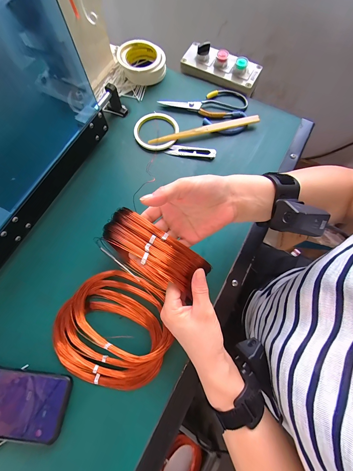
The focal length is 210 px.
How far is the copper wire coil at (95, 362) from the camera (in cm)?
31.8
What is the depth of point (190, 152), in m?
0.410
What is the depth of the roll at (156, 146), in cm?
42.8
